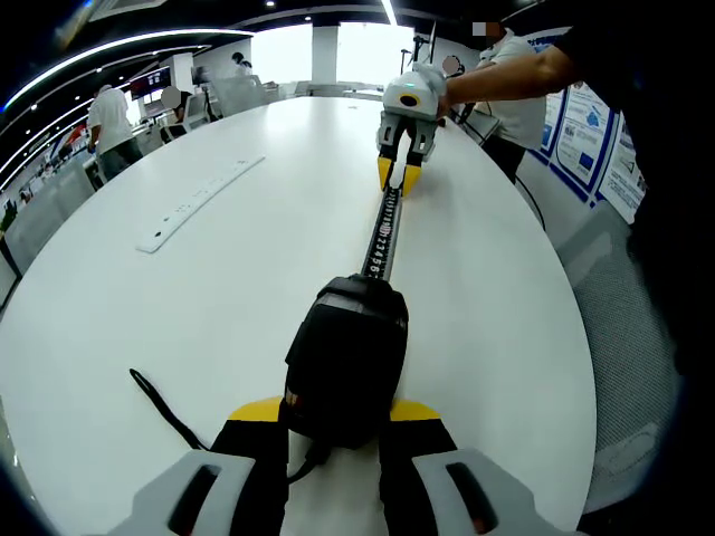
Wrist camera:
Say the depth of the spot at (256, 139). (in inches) 20.1
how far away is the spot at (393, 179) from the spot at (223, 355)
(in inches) 13.8
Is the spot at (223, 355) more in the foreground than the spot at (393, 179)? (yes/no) yes
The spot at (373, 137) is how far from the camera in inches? 21.0
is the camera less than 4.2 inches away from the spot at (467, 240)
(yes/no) no
